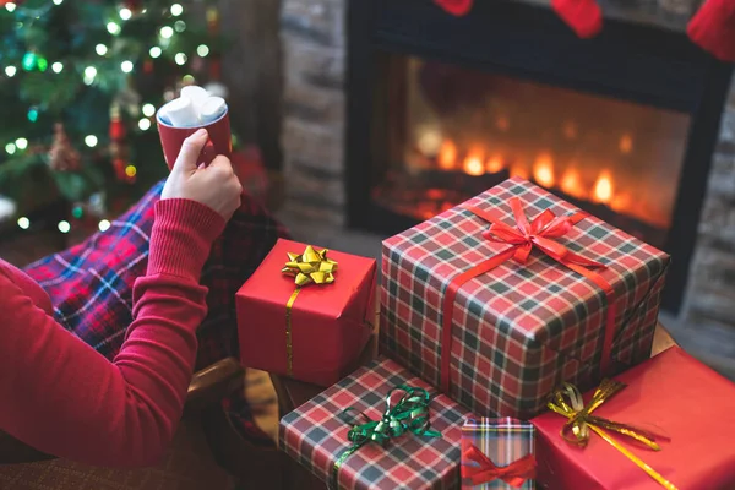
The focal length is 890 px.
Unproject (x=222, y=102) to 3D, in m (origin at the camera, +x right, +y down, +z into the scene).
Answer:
(-0.21, -0.21, 1.29)

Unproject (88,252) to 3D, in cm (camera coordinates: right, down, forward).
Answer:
(-48, 1, 152)

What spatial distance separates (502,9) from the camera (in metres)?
2.33

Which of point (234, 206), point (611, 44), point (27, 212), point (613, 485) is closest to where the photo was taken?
point (613, 485)

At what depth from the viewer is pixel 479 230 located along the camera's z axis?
127 centimetres

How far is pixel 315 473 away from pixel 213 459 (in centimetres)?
39

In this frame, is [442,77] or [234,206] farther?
[442,77]

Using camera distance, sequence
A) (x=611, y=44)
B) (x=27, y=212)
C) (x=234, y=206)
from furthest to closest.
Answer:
(x=27, y=212) → (x=611, y=44) → (x=234, y=206)

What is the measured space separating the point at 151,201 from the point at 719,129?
1.44 metres

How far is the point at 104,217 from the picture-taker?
2.73 m

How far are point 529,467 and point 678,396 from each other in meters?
0.24

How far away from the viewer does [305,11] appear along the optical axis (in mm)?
2562

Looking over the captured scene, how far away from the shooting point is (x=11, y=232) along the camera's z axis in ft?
9.35

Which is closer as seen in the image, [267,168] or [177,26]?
[177,26]

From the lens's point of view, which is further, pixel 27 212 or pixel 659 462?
pixel 27 212

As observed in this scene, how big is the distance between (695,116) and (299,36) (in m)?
1.12

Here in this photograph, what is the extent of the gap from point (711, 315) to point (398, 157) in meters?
1.05

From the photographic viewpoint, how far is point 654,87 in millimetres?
2236

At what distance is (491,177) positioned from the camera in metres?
2.56

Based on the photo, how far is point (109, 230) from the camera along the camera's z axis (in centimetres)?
152

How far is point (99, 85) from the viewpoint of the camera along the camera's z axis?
90.7 inches

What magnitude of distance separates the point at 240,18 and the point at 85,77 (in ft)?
2.22

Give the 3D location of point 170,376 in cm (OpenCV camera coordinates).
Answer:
(-26, 17, 116)
